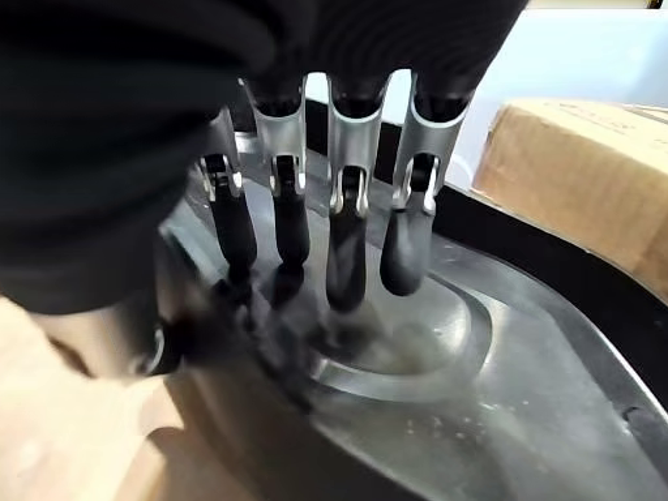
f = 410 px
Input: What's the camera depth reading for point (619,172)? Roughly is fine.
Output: 0.11 m
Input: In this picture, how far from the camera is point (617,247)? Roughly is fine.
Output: 0.11 m
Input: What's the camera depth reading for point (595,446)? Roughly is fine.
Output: 0.10 m
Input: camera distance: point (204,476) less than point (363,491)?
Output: No
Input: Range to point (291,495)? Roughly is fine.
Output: 0.09 m
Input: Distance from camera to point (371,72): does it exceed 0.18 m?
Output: No
